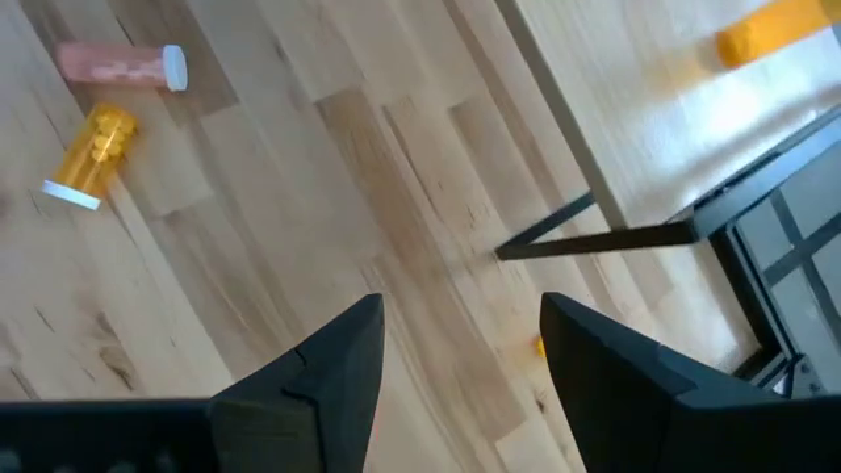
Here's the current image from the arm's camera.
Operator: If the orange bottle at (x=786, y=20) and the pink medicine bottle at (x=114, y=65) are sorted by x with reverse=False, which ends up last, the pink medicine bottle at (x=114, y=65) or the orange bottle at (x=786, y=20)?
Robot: the orange bottle
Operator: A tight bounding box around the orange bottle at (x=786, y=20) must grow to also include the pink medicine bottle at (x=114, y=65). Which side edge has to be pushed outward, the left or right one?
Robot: left
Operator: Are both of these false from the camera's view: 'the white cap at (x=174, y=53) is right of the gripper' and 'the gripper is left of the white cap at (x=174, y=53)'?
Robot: yes
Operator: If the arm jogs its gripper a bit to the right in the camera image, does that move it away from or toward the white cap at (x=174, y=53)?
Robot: away from
